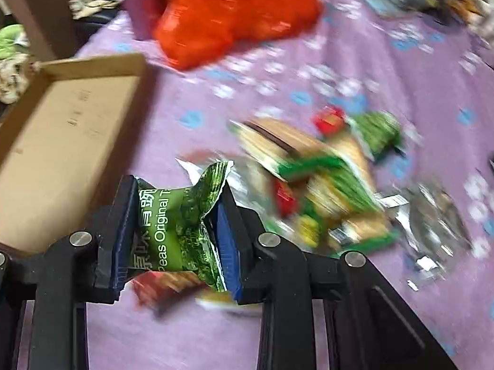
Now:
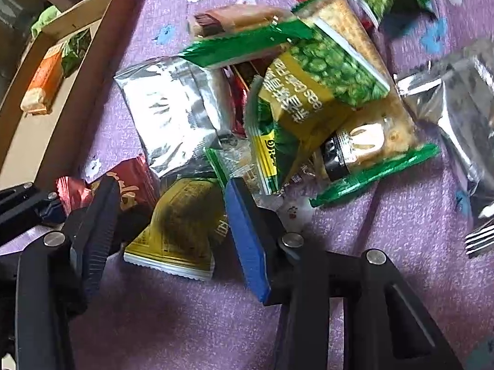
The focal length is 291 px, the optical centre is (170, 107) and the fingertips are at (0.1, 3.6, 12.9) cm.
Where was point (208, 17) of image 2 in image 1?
[266, 132]
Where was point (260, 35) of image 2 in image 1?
[313, 159]
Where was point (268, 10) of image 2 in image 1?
[300, 132]
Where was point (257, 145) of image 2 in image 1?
[304, 227]
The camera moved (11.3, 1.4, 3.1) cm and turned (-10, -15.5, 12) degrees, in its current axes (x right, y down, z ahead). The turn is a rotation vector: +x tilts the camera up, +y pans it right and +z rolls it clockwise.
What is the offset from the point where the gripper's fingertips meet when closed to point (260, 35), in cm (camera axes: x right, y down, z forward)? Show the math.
Same point in image 1: (313, 159)
Lens distortion: too large to triangulate
Depth by eye: about 12.3 cm
Right of the camera: about 4.0 cm
Down from the camera: about -3.2 cm
From the fingertips = (right, down, depth) - fingertips = (4.0, -3.2, 12.3) - (0.1, 3.6, 12.9) = (3.9, -6.8, -0.6) cm
Would closing now pinch that exact spot? no
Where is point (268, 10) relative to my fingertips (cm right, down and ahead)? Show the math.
Same point in image 1: (300, 132)
Lens distortion: too large to triangulate
Depth by eye: about 13.1 cm
Right of the camera: about 4.8 cm
Down from the camera: about -4.8 cm
From the fingertips = (right, down, depth) - fingertips = (4.8, -4.8, 13.1) - (0.1, 3.6, 12.9) = (4.7, -8.4, 0.2) cm
Would closing now pinch that exact spot? no
